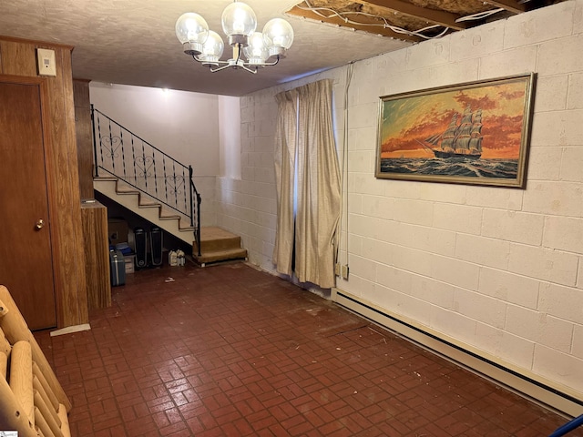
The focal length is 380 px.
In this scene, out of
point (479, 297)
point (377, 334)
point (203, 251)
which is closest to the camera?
point (479, 297)

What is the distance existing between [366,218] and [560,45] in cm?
199

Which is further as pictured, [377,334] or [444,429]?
[377,334]

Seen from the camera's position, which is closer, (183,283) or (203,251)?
(183,283)

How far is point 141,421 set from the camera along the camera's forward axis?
2.31m

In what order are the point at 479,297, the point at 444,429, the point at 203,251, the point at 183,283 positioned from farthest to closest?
the point at 203,251
the point at 183,283
the point at 479,297
the point at 444,429

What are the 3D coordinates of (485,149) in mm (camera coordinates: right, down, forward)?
(1356, -482, 2658)

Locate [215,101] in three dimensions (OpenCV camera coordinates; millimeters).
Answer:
(-1421, -2187, 7090)

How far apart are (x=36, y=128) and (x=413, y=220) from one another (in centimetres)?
333

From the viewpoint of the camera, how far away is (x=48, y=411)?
1.84 m

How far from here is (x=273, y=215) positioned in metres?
5.29

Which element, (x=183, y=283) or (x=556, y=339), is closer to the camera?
(x=556, y=339)

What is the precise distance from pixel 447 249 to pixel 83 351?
10.1 feet

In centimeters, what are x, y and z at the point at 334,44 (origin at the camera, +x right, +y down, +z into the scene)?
(36, -145, 315)

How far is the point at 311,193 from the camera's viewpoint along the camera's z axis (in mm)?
4246

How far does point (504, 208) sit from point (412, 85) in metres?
1.29

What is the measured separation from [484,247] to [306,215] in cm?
203

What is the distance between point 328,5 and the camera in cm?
246

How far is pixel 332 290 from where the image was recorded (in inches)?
165

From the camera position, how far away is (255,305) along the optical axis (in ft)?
13.7

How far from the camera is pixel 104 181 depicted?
532 centimetres

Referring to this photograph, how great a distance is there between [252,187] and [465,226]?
3538 millimetres

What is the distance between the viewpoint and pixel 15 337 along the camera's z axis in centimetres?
215
